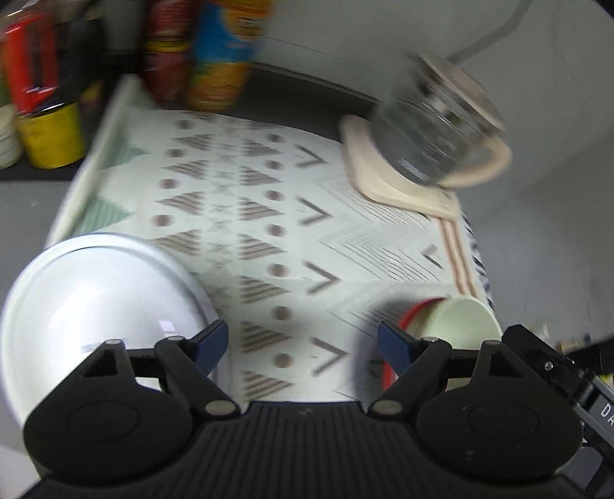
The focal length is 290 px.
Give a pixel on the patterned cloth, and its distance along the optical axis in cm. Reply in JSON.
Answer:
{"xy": [269, 215], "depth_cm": 31.0}

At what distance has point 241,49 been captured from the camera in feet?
0.835

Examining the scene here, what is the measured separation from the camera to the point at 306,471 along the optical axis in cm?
4.1

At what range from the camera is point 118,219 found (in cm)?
23.9

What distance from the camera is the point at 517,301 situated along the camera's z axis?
0.804m

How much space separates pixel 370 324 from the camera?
12.12 inches

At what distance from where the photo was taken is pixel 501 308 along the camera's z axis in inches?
33.97

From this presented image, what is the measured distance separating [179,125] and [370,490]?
1.234ft

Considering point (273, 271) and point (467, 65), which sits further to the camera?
point (467, 65)

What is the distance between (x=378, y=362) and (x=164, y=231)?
0.263 metres

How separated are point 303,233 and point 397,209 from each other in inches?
6.39

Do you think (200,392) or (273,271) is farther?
(273,271)

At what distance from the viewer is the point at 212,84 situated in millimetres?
289

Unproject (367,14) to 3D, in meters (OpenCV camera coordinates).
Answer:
(0.087, -0.334, 0.284)

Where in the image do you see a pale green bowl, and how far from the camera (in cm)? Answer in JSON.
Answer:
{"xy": [464, 326], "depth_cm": 25.7}

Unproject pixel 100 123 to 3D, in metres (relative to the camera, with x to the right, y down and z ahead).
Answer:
(-0.206, -0.134, 0.210)

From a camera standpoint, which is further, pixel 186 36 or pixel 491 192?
pixel 491 192

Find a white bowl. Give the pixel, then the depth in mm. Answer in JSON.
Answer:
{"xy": [96, 307], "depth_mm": 197}

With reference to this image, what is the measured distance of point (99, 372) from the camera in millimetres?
70

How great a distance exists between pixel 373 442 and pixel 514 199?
1103 millimetres
